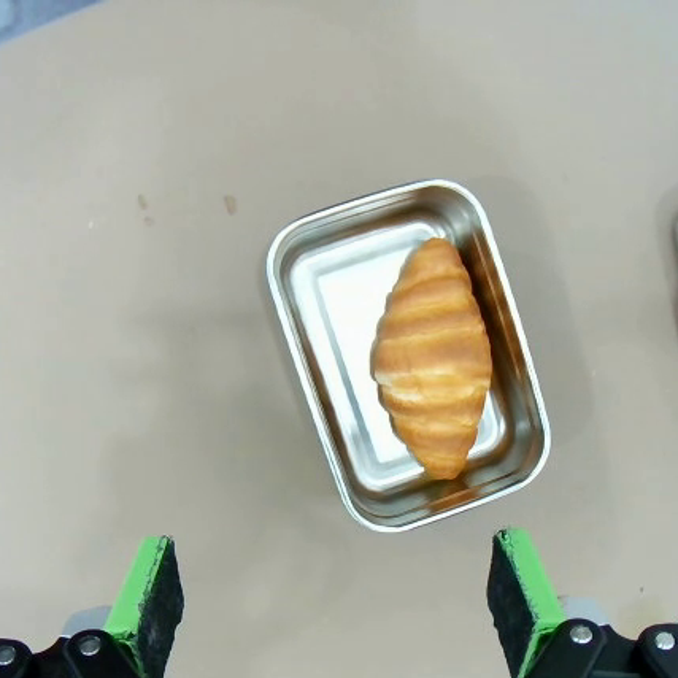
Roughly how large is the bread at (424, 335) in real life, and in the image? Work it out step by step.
Actual size ≈ 12.8 cm
Edge pixels: (403, 265), (463, 466)
Size in pixels = √((463 − 403)² + (466 − 265)²) = 210 px
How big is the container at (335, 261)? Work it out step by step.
Actual size ≈ 19.1 cm
Edge pixels: (361, 199), (461, 510)
Size in pixels = √((461 − 361)² + (510 − 199)²) = 327 px
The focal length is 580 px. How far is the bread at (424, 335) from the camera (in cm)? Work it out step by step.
Depth = focal length × actual size / size in pixels = 580 × 12.8 / 210 = 35.4 cm
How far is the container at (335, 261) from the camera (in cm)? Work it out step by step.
Depth = focal length × actual size / size in pixels = 580 × 19.1 / 327 = 33.9 cm
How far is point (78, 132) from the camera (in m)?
0.343
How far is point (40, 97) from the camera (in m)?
0.339
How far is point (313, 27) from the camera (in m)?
0.339
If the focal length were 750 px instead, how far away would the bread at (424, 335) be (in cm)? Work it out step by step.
Depth = focal length × actual size / size in pixels = 750 × 12.8 / 210 = 45.7 cm
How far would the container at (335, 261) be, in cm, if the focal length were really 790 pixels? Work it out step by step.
Depth = focal length × actual size / size in pixels = 790 × 19.1 / 327 = 46.1 cm
